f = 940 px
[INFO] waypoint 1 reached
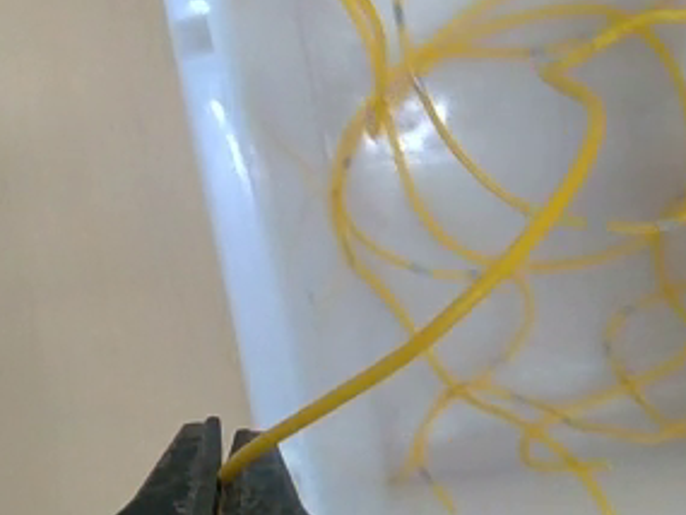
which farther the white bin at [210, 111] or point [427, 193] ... Point [427, 193]
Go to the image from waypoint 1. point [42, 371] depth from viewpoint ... 27cm
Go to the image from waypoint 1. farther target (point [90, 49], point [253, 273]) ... Point [90, 49]
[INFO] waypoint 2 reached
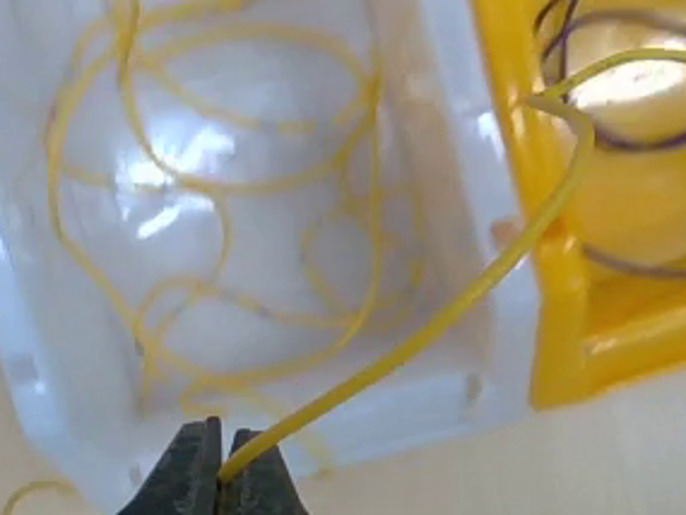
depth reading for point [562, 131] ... 20cm
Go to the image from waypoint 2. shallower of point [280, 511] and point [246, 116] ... Point [280, 511]
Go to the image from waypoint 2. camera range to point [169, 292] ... 27cm
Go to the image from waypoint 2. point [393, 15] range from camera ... 23cm
